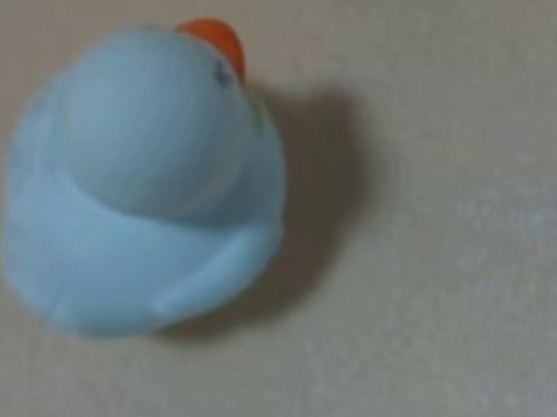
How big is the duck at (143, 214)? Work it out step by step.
Actual size ≈ 5.2 cm
Edges: (143, 28), (143, 333)
Apparent size = 333 − 28 = 305 px
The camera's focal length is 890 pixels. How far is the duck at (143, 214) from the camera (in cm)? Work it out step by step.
Distance from the camera = focal length × actual size / apparent size = 890 × 5.2 / 305 = 15.2 cm
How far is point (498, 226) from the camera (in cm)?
17.6
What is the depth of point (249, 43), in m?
0.176
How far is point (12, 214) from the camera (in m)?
0.155
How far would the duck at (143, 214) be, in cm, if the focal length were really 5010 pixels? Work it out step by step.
Distance from the camera = focal length × actual size / apparent size = 5010 × 5.2 / 305 = 85.4 cm
